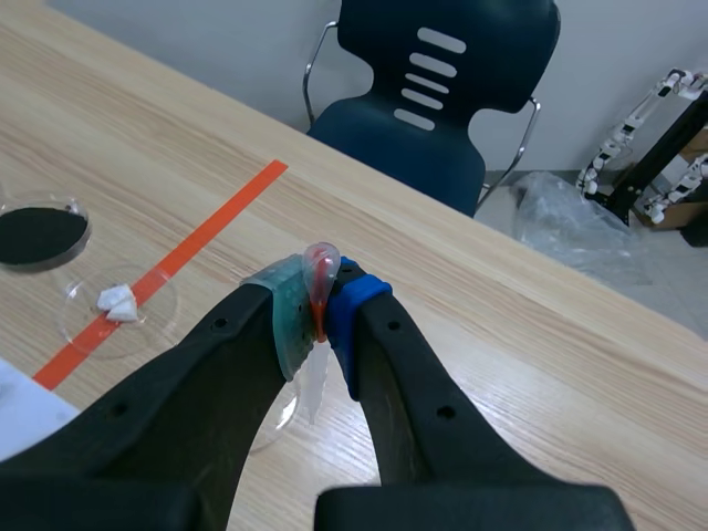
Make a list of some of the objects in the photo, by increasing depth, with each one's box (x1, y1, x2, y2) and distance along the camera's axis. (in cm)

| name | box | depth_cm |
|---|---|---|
| white paper sheet | [0, 358, 80, 461] | 30.9 |
| orange tape strip | [34, 160, 288, 389] | 33.6 |
| clear petri dish | [250, 375, 301, 454] | 34.7 |
| clear petri dish | [59, 264, 179, 360] | 37.0 |
| clear petri dish | [0, 191, 91, 273] | 39.1 |
| dark blue chair | [303, 0, 560, 216] | 95.4 |
| clear plastic bag | [512, 171, 649, 287] | 147.9 |
| cardboard box | [634, 201, 708, 230] | 163.5 |

